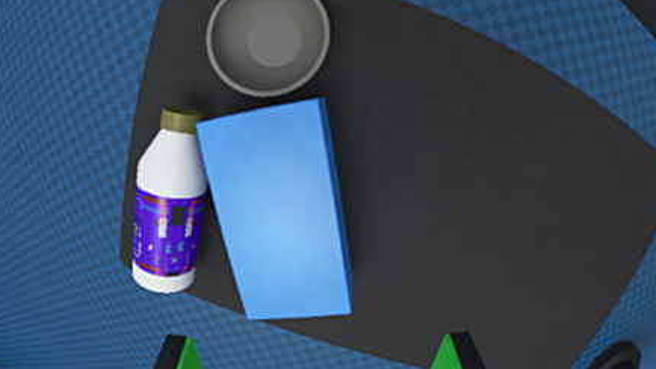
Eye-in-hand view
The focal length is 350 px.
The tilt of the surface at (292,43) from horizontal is 1°.
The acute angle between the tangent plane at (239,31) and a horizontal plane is 34°.
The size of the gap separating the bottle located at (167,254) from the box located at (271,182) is 0.7 centimetres.
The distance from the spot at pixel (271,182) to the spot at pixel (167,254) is 10.1 centimetres.
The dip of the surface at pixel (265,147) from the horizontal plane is 0°.
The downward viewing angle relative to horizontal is 74°.
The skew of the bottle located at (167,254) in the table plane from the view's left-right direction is 74°.
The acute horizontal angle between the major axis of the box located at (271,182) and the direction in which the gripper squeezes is 81°.
